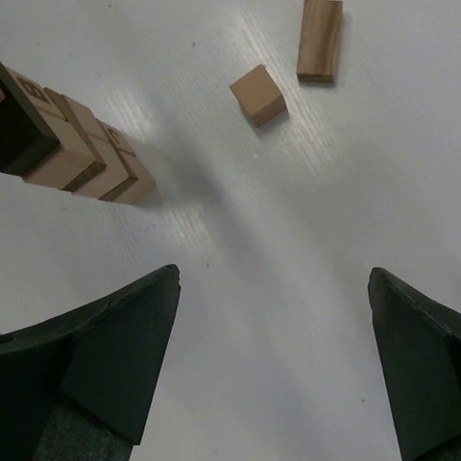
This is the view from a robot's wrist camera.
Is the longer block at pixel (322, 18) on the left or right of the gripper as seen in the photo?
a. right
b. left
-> a
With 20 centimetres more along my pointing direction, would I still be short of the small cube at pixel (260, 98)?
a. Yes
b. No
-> b
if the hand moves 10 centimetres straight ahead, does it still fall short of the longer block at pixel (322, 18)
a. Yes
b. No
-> a
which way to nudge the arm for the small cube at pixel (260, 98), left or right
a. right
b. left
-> b
